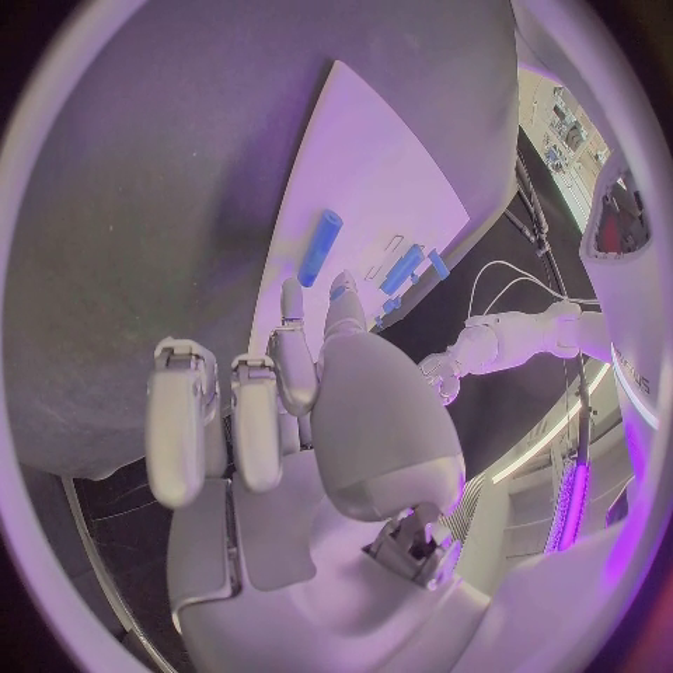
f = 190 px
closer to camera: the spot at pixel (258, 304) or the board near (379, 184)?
board near (379, 184)
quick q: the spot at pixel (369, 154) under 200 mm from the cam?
Yes.
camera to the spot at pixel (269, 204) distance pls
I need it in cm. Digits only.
9
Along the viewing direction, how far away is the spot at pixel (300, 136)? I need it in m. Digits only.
0.07
